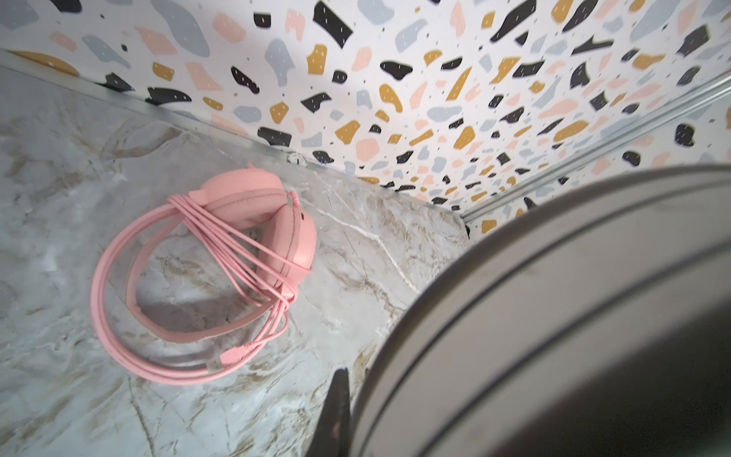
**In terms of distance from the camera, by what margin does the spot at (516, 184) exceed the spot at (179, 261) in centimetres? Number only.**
45.5

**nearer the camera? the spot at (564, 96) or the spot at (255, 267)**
spot at (255, 267)

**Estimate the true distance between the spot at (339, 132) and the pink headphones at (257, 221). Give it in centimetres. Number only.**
25.0

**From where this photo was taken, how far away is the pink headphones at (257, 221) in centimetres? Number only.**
29.4

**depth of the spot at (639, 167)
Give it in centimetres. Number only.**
59.0

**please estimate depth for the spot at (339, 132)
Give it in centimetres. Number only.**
46.7

